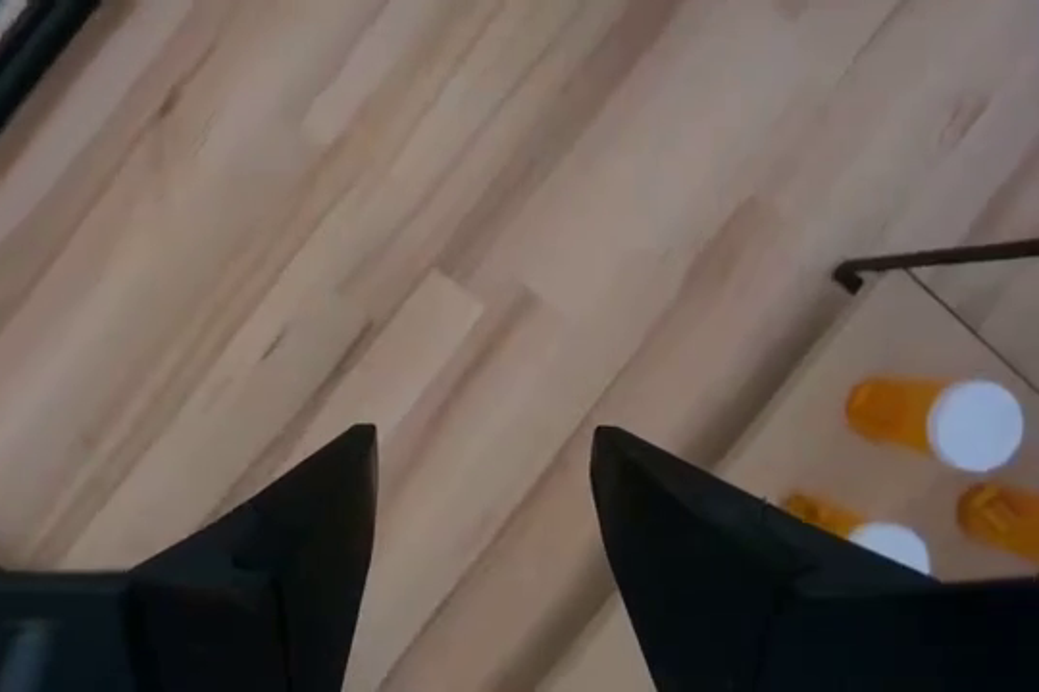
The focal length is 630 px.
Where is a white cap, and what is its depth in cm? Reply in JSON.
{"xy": [978, 414], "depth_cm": 30.6}
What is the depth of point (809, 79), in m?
0.404
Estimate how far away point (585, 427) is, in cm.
40.5
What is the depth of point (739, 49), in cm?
39.9
